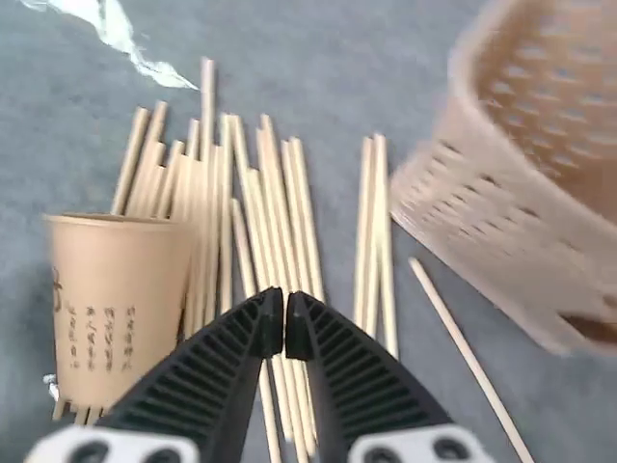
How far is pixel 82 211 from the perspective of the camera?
27.4 cm

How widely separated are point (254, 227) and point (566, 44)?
180mm

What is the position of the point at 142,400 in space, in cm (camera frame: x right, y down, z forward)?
(-3.4, 3.3, 8.4)

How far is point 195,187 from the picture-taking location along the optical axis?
271 mm

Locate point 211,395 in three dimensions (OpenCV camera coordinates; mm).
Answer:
(-22, 33, 88)

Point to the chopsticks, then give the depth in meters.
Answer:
(253, 193), 0.272 meters

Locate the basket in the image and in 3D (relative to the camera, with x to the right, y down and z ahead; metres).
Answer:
[521,183], at (0.057, -0.014, 0.123)

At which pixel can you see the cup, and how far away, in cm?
(111, 289), 19.6 cm

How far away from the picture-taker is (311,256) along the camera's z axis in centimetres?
25.8

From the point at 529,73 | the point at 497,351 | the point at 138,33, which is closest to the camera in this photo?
the point at 529,73

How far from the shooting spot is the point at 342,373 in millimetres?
96

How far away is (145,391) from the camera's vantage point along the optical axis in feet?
0.285

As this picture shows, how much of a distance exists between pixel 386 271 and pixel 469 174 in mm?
124

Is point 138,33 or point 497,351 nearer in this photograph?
point 497,351

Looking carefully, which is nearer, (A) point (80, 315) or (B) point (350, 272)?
(A) point (80, 315)

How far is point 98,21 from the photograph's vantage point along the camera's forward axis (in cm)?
29.3

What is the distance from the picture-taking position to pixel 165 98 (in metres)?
0.284

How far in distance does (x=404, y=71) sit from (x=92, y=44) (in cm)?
20.8

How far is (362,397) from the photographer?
0.089 metres

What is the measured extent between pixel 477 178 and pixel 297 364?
0.161m
